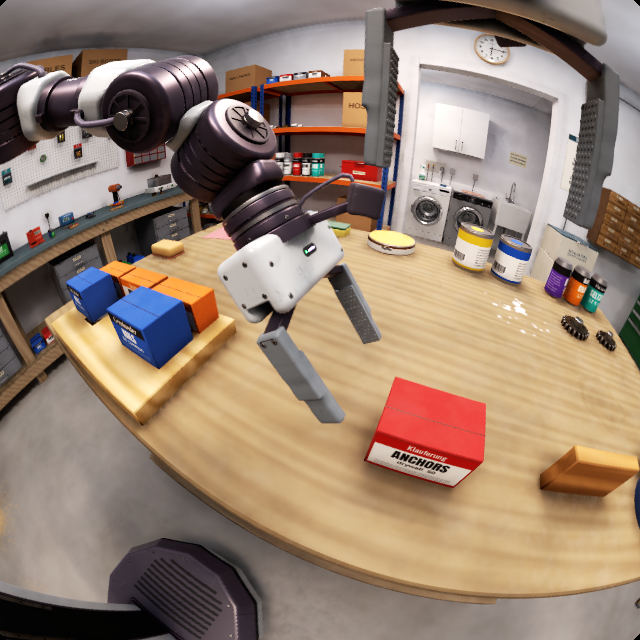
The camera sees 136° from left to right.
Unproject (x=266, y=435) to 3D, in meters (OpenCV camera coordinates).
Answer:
(-0.062, 0.135, 0.292)

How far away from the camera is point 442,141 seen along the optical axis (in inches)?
119.89

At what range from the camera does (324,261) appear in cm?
21.8

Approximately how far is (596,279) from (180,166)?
1020 mm

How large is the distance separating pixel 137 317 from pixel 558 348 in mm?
773

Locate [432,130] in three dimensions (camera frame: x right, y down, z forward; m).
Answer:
(1.757, -2.960, 3.243)

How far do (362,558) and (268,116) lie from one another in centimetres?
297.4

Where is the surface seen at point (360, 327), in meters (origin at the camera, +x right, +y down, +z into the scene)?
(0.044, 0.008, 0.293)

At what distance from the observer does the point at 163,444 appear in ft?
0.865

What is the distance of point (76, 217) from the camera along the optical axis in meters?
1.597

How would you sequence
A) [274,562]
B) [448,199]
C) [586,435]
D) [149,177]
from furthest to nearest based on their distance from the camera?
[448,199], [149,177], [274,562], [586,435]

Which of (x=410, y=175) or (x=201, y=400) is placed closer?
(x=201, y=400)

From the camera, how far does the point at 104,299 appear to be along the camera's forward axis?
1.346 ft

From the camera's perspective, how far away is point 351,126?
1.664 m

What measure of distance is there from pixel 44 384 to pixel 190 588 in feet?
6.134

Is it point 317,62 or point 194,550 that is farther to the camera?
point 317,62

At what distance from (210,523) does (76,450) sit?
91.1cm

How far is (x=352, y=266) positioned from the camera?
66.9cm

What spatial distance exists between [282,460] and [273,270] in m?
0.210

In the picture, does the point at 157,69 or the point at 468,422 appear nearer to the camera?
the point at 157,69

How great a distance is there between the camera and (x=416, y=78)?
4.850 ft

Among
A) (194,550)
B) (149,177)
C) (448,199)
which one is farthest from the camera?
(448,199)

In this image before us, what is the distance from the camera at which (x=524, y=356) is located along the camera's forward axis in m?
0.408
